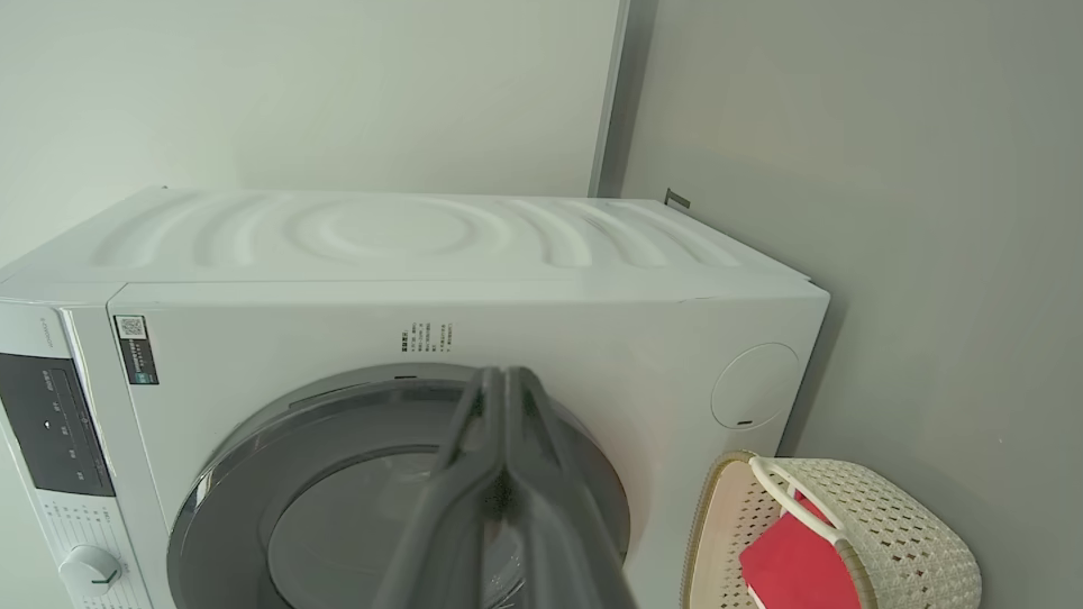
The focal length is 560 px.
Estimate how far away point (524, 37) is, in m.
0.750
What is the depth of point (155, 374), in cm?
34.6
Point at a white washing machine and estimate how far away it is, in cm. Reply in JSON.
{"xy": [231, 342], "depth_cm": 33.3}
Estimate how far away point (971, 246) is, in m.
0.346
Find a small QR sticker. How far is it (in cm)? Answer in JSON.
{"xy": [132, 321], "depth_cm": 32.9}
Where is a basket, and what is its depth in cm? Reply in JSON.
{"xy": [911, 563], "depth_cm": 33.0}
